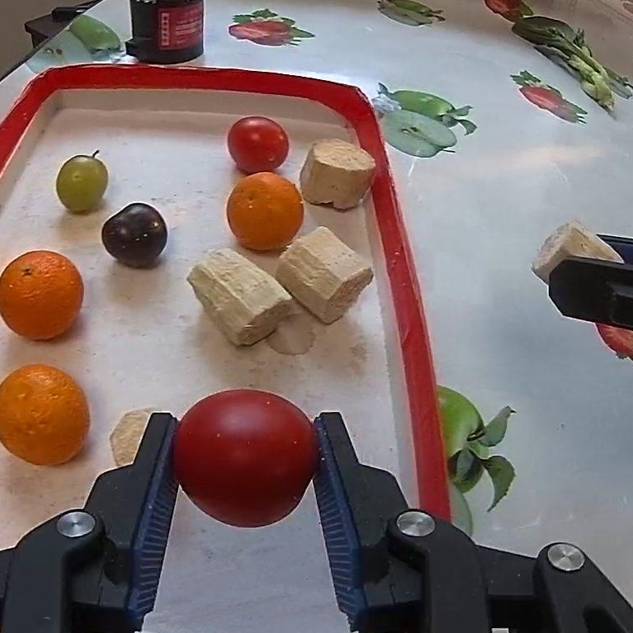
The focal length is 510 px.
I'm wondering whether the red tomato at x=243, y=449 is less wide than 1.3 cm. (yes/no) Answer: no
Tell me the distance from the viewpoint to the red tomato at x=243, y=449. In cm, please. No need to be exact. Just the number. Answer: 10
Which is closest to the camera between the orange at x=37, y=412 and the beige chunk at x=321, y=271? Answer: orange
